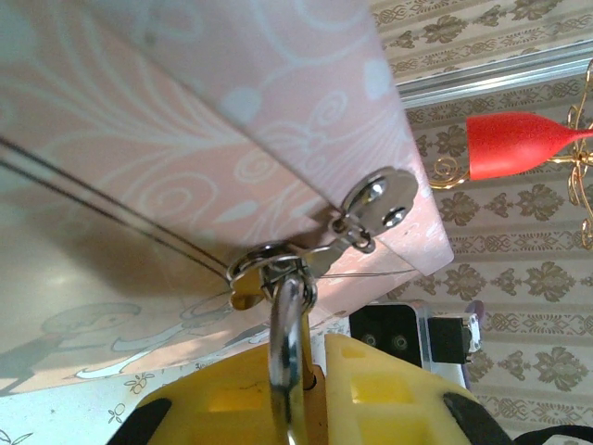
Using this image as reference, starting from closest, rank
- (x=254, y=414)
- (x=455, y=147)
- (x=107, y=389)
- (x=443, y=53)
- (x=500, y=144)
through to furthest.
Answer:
1. (x=254, y=414)
2. (x=107, y=389)
3. (x=500, y=144)
4. (x=443, y=53)
5. (x=455, y=147)

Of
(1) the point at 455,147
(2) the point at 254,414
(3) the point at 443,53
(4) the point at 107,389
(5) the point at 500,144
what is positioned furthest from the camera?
(1) the point at 455,147

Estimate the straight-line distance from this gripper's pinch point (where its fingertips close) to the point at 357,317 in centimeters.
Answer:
12.0

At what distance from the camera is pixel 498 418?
606 millimetres

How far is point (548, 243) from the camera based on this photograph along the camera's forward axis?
627 millimetres

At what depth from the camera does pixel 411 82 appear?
75.5cm

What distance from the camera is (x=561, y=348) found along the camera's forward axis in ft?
1.938

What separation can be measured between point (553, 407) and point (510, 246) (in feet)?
0.880

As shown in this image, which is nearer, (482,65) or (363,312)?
(363,312)

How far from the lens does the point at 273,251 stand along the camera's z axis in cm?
7.5

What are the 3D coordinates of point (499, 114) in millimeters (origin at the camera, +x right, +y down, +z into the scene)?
(248, -135, 444)

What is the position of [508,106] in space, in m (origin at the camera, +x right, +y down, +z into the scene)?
(0.408, -0.229, 0.699)

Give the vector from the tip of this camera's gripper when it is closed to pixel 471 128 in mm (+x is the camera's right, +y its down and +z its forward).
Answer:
(208, -150, 345)

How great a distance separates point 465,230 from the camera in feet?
2.256

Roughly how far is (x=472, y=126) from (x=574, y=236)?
34.4 cm

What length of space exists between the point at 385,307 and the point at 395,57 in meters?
0.620

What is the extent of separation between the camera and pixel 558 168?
642mm

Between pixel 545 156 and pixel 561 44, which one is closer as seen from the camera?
pixel 545 156

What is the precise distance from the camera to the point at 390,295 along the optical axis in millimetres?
721

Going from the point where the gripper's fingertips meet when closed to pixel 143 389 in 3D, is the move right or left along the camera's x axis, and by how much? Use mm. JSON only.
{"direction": "left", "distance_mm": 88}

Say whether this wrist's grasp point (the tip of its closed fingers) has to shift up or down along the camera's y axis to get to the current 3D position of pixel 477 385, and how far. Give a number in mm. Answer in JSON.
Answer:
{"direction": "down", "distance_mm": 250}

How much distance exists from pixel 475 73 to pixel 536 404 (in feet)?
1.995

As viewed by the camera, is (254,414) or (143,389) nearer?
(254,414)

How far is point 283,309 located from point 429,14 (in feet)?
2.167

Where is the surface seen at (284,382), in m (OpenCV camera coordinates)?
(-0.003, 0.027, 0.061)

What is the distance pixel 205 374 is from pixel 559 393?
716 millimetres

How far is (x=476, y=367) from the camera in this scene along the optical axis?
634mm
